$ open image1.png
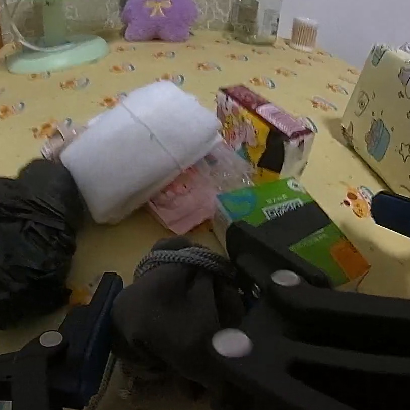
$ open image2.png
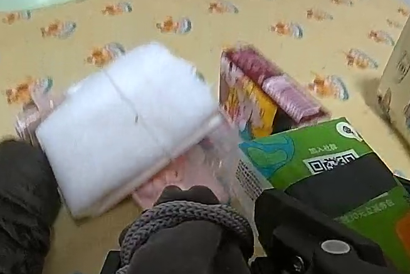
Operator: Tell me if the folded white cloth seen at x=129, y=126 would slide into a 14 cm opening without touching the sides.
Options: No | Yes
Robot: Yes
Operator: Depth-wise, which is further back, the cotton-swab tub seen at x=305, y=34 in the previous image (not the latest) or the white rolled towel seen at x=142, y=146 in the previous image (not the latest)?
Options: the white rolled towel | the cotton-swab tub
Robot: the cotton-swab tub
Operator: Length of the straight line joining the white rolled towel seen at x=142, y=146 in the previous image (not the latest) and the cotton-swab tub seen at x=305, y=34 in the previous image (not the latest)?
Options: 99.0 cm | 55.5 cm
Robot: 55.5 cm
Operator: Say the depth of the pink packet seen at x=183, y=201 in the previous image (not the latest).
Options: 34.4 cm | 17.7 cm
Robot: 17.7 cm
